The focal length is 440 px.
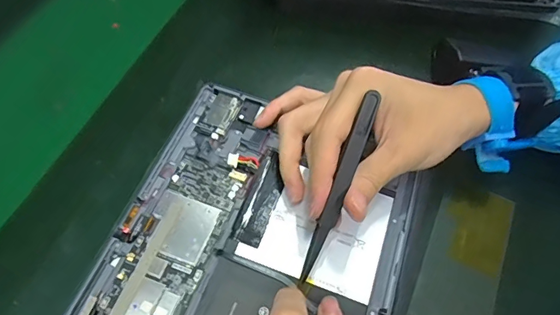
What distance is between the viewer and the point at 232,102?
320mm

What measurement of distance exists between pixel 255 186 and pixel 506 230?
182 mm

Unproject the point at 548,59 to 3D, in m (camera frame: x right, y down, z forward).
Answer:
(0.198, -0.073, 0.321)

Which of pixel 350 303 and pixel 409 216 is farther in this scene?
pixel 409 216

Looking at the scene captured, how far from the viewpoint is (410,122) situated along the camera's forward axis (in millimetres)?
260

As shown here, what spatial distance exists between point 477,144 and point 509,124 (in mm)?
23

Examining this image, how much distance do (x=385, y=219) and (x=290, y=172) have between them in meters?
0.068

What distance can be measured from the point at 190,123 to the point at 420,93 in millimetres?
156

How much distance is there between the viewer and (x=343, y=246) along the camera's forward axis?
267 mm

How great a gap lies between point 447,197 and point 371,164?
97 mm

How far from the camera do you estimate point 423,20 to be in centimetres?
40.7

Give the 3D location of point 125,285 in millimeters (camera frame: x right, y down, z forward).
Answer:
(-88, 73, 248)

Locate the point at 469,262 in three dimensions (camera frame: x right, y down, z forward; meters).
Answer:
(0.128, 0.071, 0.295)

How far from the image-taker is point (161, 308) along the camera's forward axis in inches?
9.50

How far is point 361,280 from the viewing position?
0.256 m

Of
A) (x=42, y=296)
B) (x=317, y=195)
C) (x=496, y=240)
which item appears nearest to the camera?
(x=317, y=195)

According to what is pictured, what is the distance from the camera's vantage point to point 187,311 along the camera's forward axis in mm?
243

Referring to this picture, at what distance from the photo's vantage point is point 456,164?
0.327 metres

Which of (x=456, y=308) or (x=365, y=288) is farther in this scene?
(x=456, y=308)

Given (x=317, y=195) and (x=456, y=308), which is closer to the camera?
(x=317, y=195)

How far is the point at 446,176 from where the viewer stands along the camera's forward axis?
0.323m

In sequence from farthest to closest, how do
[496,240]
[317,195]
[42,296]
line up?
[496,240], [42,296], [317,195]

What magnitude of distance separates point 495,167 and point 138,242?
0.794 feet
